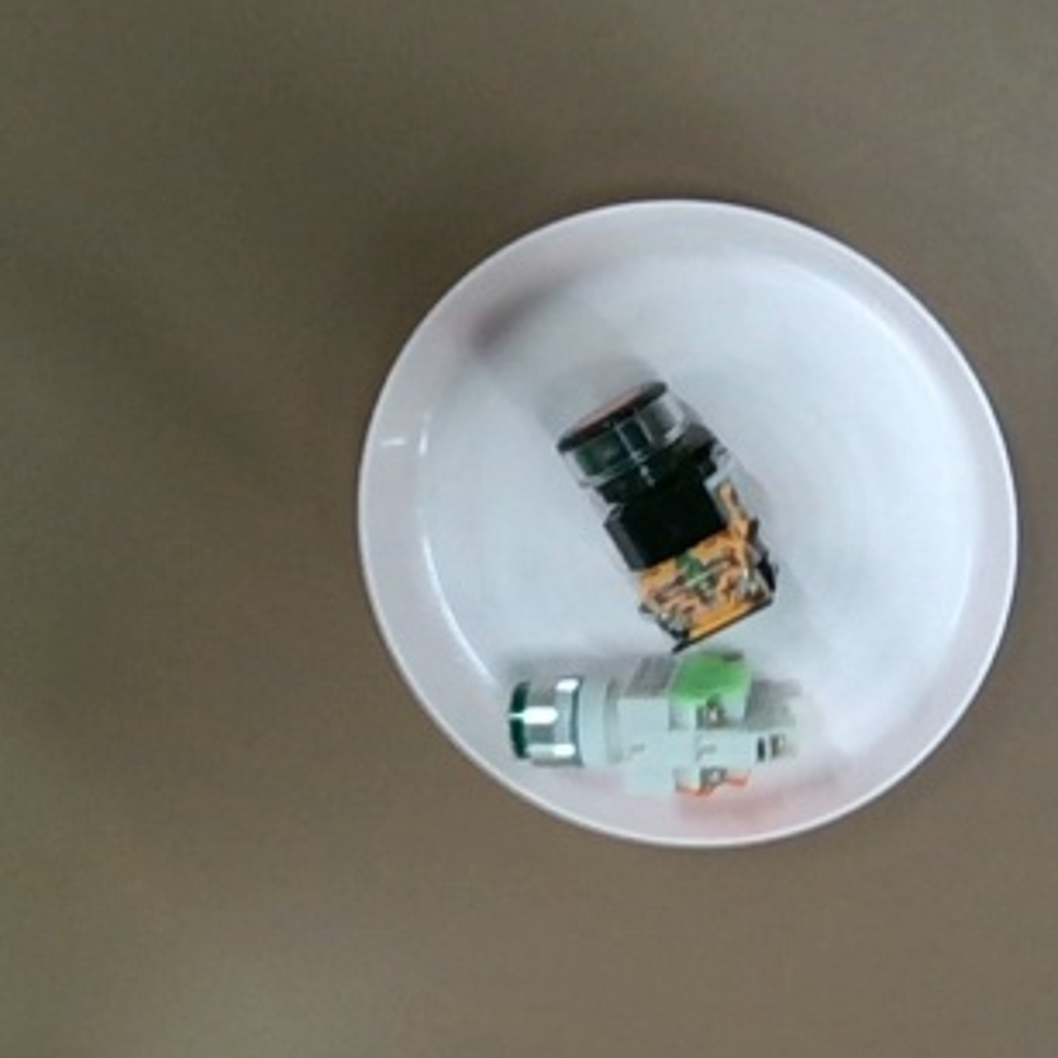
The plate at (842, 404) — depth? ~36.3 centimetres
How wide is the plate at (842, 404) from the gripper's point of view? ~18.3 centimetres
